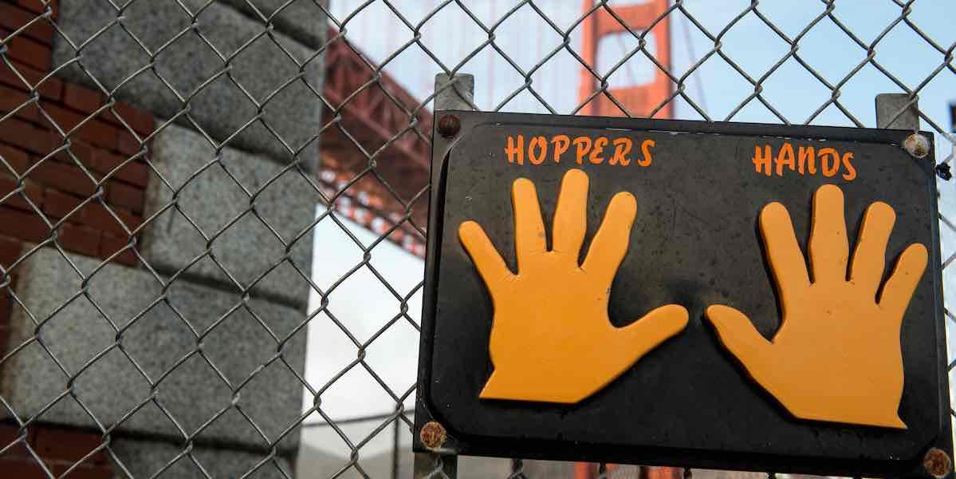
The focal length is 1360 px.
Prompt: Please report the distance between the lens and the spot at (x=542, y=403). Answer in feet. Roughly is fine. Digits only.
Response: 4

Prompt: The hand cutout finger at (x=828, y=235) — depth in feet? Roughly is fine. Digits only.
Response: 4

Prompt: How far away does the left hand cutout at (x=561, y=300) sit from the point where this was shot in feet? Roughly is fine. Digits only.
Response: 4

Prompt: Taking depth into account, what's the distance between the spot at (x=542, y=403) and the hand cutout finger at (x=828, y=235) in feet? Roughly is fine. Digits only.
Response: 1

Prompt: Quick one: depth of the spot at (x=471, y=252) in feet? Roughly is fine. Digits only.
Response: 4

Prompt: Give me the depth of the orange hand cutout at (x=831, y=317). Answer in feet. Roughly is fine. Digits only.
Response: 4

Prompt: What is the true 3D distance from the orange hand cutout at (x=831, y=317) to the spot at (x=496, y=203) in feet? Roughly is fine. Digits only.
Response: 1

Prompt: How much distance separates the camera from the spot at (x=496, y=203) in feet? Roughly is fine. Digits only.
Response: 4

